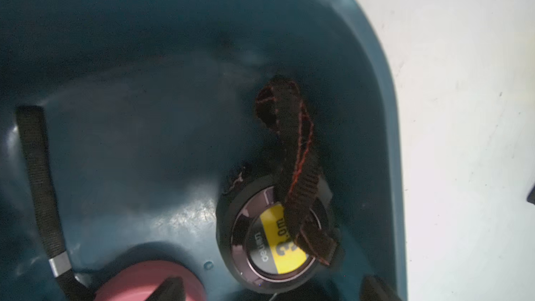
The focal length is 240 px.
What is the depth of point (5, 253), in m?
0.101
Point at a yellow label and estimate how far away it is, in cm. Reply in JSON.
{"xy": [289, 255], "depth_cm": 12.2}
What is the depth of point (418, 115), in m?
0.169
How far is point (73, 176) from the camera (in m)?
0.116
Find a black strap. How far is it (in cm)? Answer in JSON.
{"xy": [30, 119], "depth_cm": 10.4}
